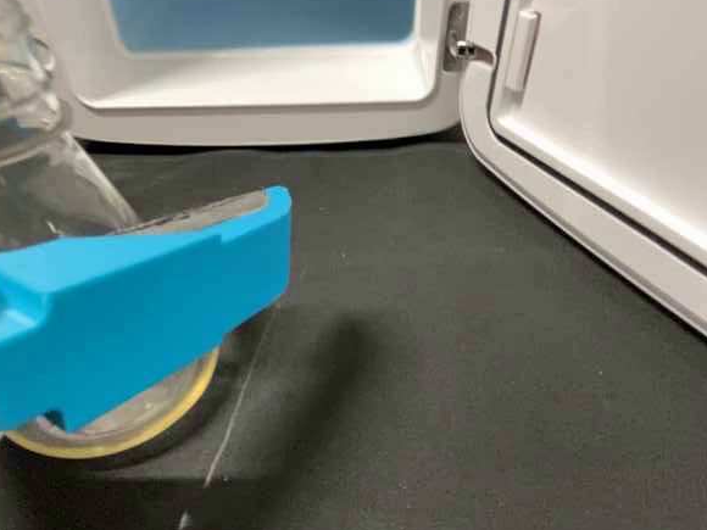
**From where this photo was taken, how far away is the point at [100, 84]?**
Roughly 0.344 m

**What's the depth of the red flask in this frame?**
I don't see any red flask in this image.

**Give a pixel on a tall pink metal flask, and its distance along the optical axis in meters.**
I can't see the tall pink metal flask here.

